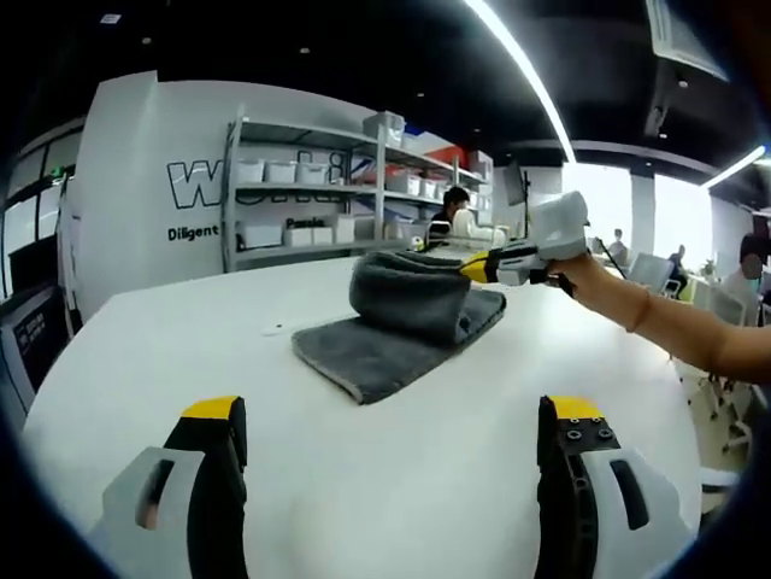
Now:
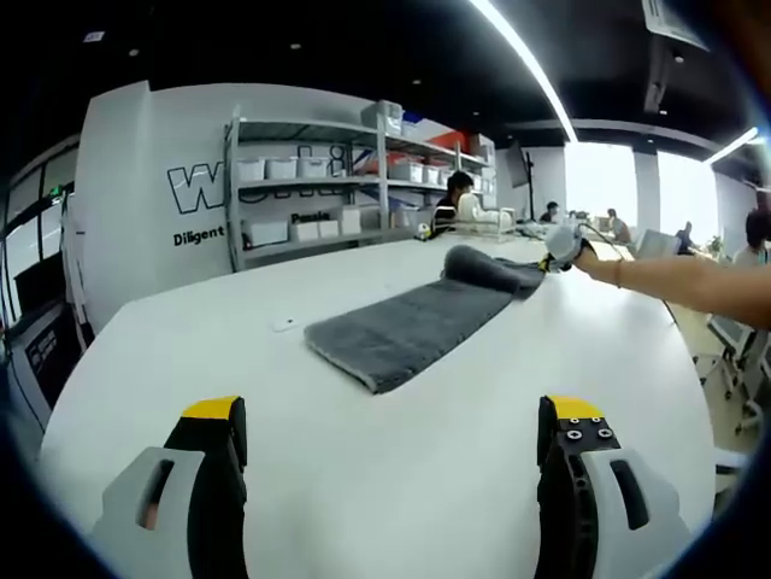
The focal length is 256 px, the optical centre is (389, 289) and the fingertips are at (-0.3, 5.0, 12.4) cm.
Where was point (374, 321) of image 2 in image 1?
[363, 332]
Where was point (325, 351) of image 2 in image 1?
[312, 359]
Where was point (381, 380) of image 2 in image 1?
[367, 391]
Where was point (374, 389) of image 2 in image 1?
[360, 399]
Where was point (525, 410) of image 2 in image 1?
[517, 420]
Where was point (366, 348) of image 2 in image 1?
[354, 359]
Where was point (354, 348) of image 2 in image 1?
[342, 357]
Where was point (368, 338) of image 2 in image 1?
[356, 349]
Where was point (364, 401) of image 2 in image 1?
[350, 411]
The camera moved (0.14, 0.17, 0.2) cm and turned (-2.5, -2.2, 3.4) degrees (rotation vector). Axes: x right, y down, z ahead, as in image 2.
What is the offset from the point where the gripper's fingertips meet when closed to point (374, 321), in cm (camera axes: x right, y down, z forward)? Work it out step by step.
In image 1: (363, 332)
Lens distortion: small
With the camera's turn undone = (363, 332) rotated by (2.5, 2.2, -3.4) degrees = (375, 322)
Disparity in x = 375 - 374 = 1 px, too small to triangulate
Depth: about 36.7 cm
Right of the camera: about -2.3 cm
Down from the camera: about 4.6 cm
From the fingertips = (right, down, depth) - fingertips = (-2.3, 4.6, 36.7) - (-0.3, 5.0, 12.4) = (-2.0, -0.4, 24.3) cm
Would the fingertips close on that exact spot? no
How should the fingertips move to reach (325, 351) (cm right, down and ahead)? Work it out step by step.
In image 1: (312, 359)
Lens distortion: small
With the camera's turn undone = (312, 359) rotated by (2.5, 2.2, -3.4) degrees = (327, 351)
Disparity in x = 327 - 325 = 2 px, too small to triangulate
Depth: about 28.6 cm
Right of the camera: about -7.5 cm
Down from the camera: about 7.3 cm
From the fingertips = (right, down, depth) - fingertips = (-7.5, 7.3, 28.6) - (-0.3, 5.0, 12.4) = (-7.2, 2.3, 16.2) cm
Would the fingertips close on that exact spot? no
